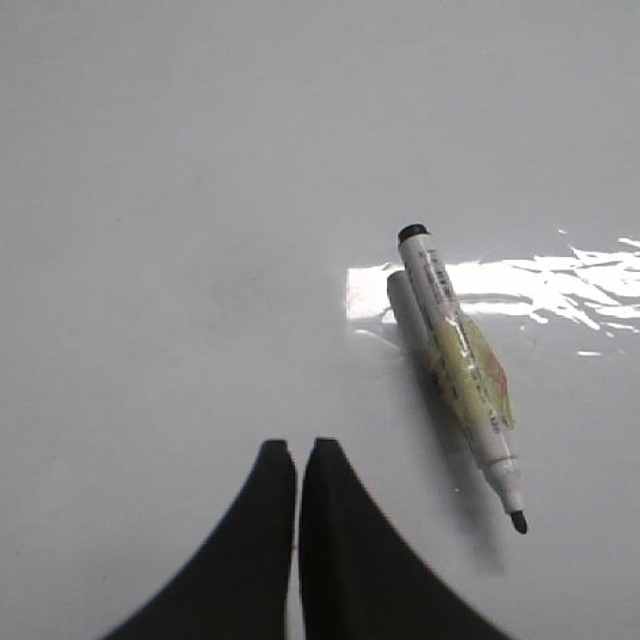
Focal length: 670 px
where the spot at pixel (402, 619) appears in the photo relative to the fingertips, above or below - below
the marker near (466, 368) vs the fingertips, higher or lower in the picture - higher
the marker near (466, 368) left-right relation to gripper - right
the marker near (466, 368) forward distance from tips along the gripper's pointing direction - 138 millimeters
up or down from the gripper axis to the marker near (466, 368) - down
